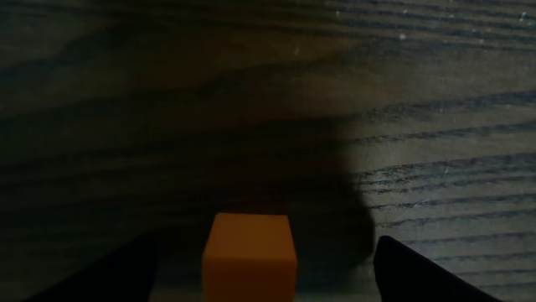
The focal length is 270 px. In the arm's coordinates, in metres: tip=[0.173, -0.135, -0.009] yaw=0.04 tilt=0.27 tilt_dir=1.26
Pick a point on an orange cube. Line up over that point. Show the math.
Orange cube: pixel (249, 261)
Where the gripper would land: (262, 248)
Error right in the picture: about -0.003 m
Error up in the picture: about 0.014 m (as if seen from straight overhead; perspective puts the point's pixel below the landing spot)
Picture right, in the arm's axes = (cos(yaw), sin(yaw)) = (cos(0.04), sin(0.04)) = (0.999, 0.040)
Picture up, in the arm's axes = (-sin(yaw), cos(yaw)) = (-0.040, 0.999)
Move = error right * picture right + error up * picture up = -0.003 * (0.999, 0.040) + 0.014 * (-0.040, 0.999) = (-0.004, 0.014) m
New position = tip + move = (0.173, -0.135) + (-0.004, 0.014) = (0.169, -0.121) m
Distance to move = sqrt((-0.004)^2 + 0.014^2) = 0.015 m
Lined up already (within 0.02 m)? 0.015 < 0.02, so yes
